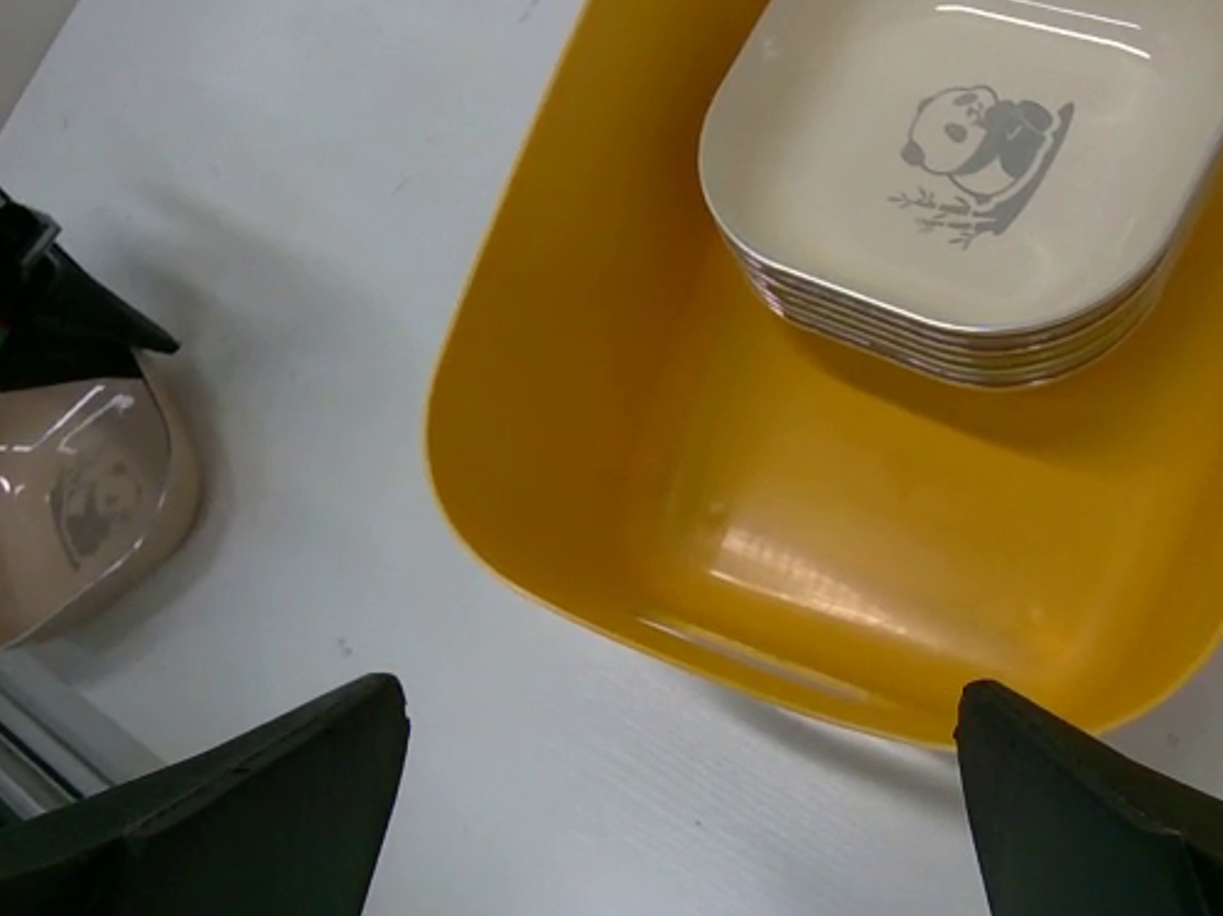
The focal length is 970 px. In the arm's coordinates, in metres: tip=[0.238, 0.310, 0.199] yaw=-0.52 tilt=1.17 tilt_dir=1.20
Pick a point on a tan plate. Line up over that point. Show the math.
Tan plate: pixel (50, 497)
Going straight down, the gripper lands at: (888, 778)
Error right in the image ~ -0.393 m
Error up in the image ~ 0.139 m
Image right, in the arm's axes = (cos(yaw), sin(yaw)) = (cos(-0.52), sin(-0.52)) = (0.868, -0.497)
Image up, in the arm's axes = (-sin(yaw), cos(yaw)) = (0.497, 0.868)
Move = error right * image right + error up * image up = -0.393 * (0.868, -0.497) + 0.139 * (0.497, 0.868) = (-0.272, 0.316) m
Goal = tip + move = (0.238, 0.310) + (-0.272, 0.316) = (-0.034, 0.626) m
Distance to move = sqrt((-0.272)**2 + 0.316**2) = 0.417 m
Already lined up (within 0.02 m)? 0.417 >= 0.02, so no
